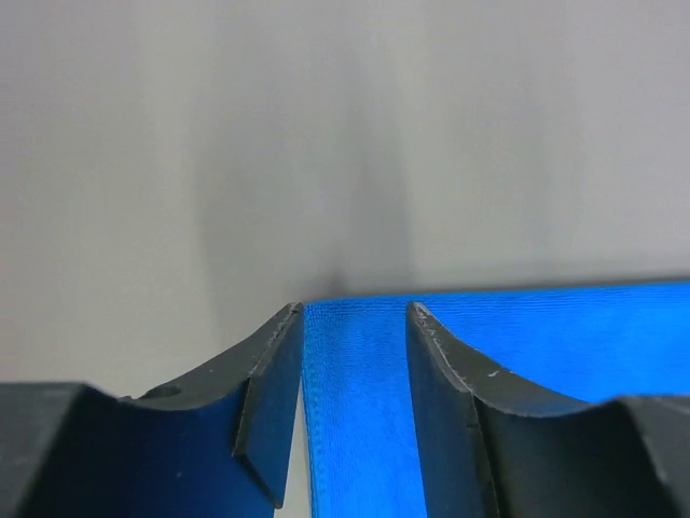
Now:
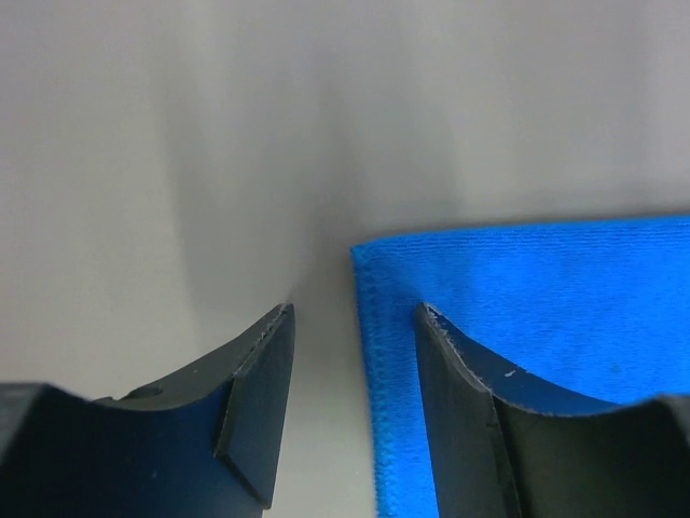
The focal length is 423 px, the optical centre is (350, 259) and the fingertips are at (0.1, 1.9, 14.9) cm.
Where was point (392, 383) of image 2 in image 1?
[326, 421]
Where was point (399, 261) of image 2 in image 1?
[331, 320]
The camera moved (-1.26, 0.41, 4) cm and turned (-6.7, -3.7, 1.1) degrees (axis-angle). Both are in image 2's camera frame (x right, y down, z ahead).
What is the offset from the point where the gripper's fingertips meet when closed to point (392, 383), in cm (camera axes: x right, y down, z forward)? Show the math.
In image 1: (326, 421)
Lens distortion: small
Corrected for the turn = (326, 421) rotated by (6.7, 3.7, -1.1) degrees = (356, 366)
Shift in x = 356 - 392 = -36 px
Pixels from centre = 356 - 350 = 6 px
Depth = (focal length * move right - pixels from centre * move ahead) / shift = (423 * (-1.26) - 6 * 4) / (-36) = (-532.98 - 24) / (-36) = -556.98 / (-36) = 15.5 cm
Right of the camera = (x - centre x) * depth / focal length = (392 - 350) * 15.5 / 423 = 1.5 cm
Down from the camera = (y - centre y) * depth / focal length = (383 - 259) * 15.5 / 423 = 4.5 cm
Offset = (right, down, depth) - fingertips = (1.5, 4.5, 15.5) - (0.1, 1.9, 14.9) = (1.4, 2.6, 0.6) cm
If I closed now, would that point be between the fingertips? no
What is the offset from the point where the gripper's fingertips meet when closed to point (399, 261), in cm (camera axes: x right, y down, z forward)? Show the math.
In image 1: (331, 320)
Lens distortion: small
Corrected for the turn = (331, 320) rotated by (6.7, 3.7, -1.1) degrees = (359, 270)
Shift in x = 359 - 399 = -40 px
Pixels from centre = 359 - 350 = 9 px
Depth = (focal length * move right - pixels from centre * move ahead) / shift = (423 * (-1.26) - 9 * 4) / (-40) = (-532.98 - 36) / (-40) = -568.98 / (-40) = 14.2 cm
Right of the camera = (x - centre x) * depth / focal length = (399 - 350) * 14.2 / 423 = 1.6 cm
Down from the camera = (y - centre y) * depth / focal length = (261 - 259) * 14.2 / 423 = 0.1 cm
Offset = (right, down, depth) - fingertips = (1.6, 0.1, 14.2) - (0.1, 1.9, 14.9) = (1.5, -1.8, -0.7) cm
If I closed now, would that point be between the fingertips? maybe
